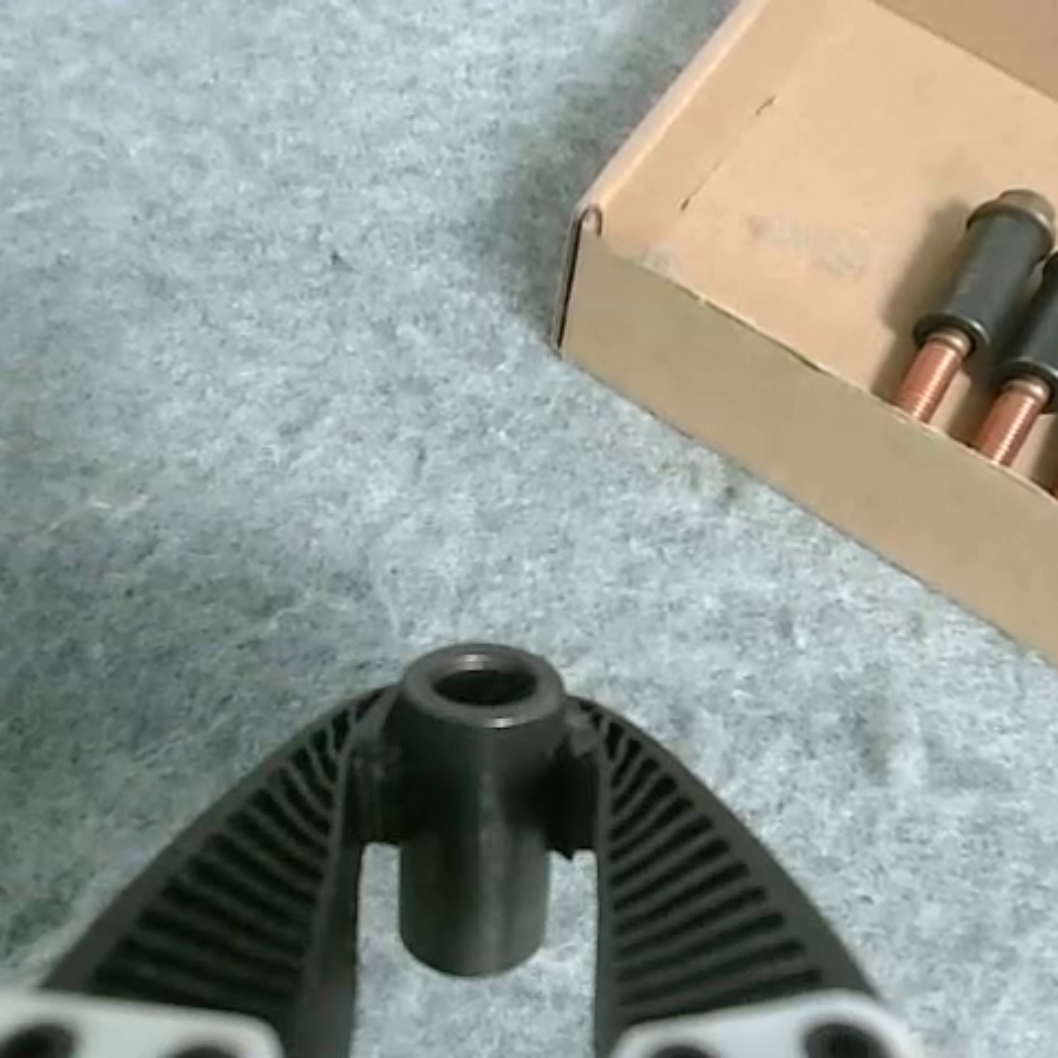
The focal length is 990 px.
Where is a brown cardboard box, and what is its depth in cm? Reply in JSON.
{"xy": [765, 236], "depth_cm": 24.8}
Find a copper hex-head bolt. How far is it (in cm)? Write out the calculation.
Position in the image: (1006, 243)
Opposite edges: (949, 291), (1012, 323)
Apparent size = √((1012 − 949)² + (323 − 291)²) = 71 px
True size ≈ 1.6 cm
Depth = focal length × true size ÷ apparent size = 990 × 1.6 ÷ 71 = 22.3 cm
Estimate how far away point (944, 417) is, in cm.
23.3
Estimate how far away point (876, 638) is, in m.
0.213
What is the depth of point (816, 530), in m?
0.222
